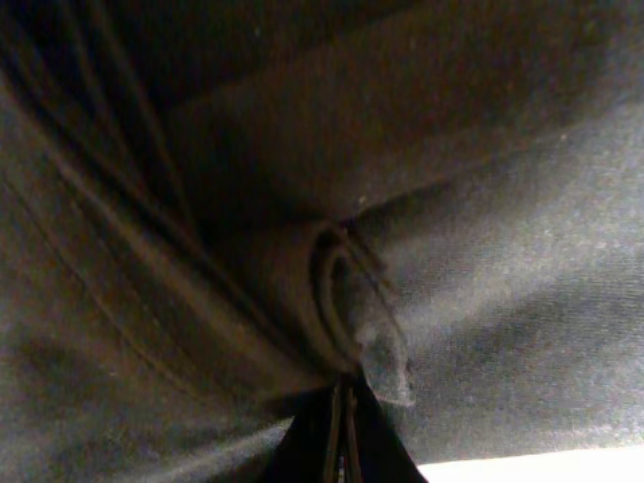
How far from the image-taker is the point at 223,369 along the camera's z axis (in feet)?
0.316

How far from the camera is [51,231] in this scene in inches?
3.37

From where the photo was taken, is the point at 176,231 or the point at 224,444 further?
the point at 224,444

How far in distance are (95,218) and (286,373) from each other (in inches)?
1.90

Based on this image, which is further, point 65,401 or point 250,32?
point 65,401

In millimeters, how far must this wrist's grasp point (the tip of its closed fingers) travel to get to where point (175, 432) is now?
45

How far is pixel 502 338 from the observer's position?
8.8cm

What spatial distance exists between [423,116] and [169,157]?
0.143ft

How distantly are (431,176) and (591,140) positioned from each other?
25 mm

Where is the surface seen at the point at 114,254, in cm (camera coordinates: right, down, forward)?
(-4.0, 0.2, 8.6)

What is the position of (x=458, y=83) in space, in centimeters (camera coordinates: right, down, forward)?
(2.0, -2.4, 6.4)

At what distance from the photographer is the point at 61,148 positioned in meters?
0.076

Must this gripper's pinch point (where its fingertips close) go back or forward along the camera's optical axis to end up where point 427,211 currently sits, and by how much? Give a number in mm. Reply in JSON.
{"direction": "back", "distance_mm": 20}

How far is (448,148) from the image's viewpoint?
0.069 metres

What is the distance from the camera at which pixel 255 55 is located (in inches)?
2.65

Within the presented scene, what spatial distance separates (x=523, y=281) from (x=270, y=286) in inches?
1.89

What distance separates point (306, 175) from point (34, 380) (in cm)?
8.7

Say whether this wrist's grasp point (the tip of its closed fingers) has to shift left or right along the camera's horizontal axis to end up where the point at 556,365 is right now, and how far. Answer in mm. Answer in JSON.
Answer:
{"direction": "right", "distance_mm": 45}

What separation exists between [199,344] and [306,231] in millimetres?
37

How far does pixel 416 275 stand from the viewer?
0.082 metres

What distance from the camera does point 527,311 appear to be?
0.084 meters

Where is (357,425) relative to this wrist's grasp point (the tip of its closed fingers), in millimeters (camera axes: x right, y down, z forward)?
(2, -5, -26)

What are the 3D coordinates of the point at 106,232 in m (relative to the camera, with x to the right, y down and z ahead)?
(-0.040, -0.002, 0.084)

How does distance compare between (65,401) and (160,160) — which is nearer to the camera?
(160,160)

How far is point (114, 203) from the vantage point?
80mm
